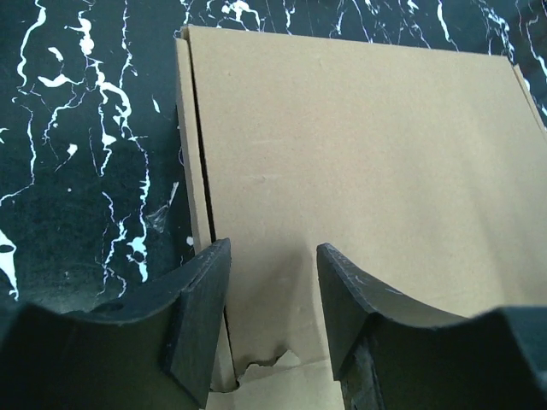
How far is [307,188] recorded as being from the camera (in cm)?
17.1

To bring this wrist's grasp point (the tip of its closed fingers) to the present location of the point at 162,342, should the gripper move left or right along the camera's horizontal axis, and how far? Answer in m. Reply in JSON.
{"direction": "left", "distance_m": 0.023}

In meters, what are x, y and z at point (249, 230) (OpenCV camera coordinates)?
(-0.012, 0.010, 0.156)

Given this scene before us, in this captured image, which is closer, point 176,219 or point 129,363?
point 129,363

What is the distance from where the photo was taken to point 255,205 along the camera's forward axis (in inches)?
6.30

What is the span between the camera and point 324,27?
0.294 metres

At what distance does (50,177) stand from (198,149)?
0.325ft

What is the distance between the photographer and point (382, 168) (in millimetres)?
188

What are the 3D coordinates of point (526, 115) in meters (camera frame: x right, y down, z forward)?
(0.181, -0.067, 0.237)

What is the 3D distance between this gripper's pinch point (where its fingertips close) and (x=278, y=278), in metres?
0.013

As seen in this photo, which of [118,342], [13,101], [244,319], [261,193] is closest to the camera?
[118,342]

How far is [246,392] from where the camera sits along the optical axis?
0.436 feet

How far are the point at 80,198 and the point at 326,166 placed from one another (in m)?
0.143

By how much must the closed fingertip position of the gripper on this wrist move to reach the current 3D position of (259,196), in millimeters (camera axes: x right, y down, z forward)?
(-6, -25, 13)

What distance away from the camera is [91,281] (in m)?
0.184

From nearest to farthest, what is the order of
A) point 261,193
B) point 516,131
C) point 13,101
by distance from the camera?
point 261,193 < point 13,101 < point 516,131

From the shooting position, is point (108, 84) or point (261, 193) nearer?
point (261, 193)

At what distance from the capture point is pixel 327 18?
299 mm

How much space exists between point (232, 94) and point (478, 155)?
160 millimetres

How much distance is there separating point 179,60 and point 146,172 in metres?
0.074

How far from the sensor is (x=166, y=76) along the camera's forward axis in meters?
0.232

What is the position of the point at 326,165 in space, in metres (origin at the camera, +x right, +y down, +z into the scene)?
(0.027, -0.023, 0.178)

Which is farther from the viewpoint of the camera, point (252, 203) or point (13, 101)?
point (13, 101)

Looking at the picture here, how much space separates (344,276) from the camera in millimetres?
102

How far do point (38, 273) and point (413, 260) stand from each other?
201 mm

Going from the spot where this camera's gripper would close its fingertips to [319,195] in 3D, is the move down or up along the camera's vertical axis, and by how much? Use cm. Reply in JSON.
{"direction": "up", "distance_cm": 2.6}

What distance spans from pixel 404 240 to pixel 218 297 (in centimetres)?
10.4
